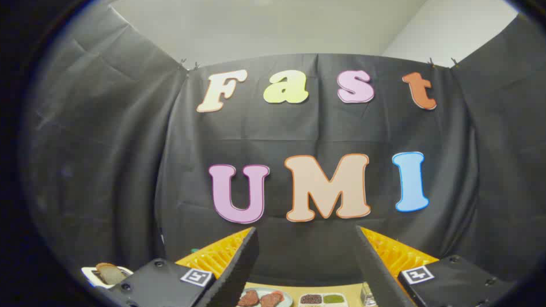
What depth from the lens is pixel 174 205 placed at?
2.743ft

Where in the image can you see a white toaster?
[91,275]

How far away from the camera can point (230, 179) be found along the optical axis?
0.818 m

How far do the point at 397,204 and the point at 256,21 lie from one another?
6.748 ft

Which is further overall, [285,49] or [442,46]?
[285,49]

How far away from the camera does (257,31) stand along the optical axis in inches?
61.39

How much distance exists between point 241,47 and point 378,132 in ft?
6.002

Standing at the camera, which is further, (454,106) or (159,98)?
(159,98)

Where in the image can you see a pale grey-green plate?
(285, 304)

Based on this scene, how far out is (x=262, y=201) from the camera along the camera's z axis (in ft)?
2.474

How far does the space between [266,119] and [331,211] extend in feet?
1.754

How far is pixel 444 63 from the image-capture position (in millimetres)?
806

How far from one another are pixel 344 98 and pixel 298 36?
4.616 ft

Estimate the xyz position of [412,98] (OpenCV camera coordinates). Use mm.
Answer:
(673, -325, 715)

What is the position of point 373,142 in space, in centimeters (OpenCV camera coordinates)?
(41.2, -5.4, 70.0)

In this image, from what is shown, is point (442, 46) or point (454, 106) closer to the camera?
point (454, 106)

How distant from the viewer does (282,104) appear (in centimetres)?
85.5

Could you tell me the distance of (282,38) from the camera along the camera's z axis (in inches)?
65.05

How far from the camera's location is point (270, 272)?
67.2cm
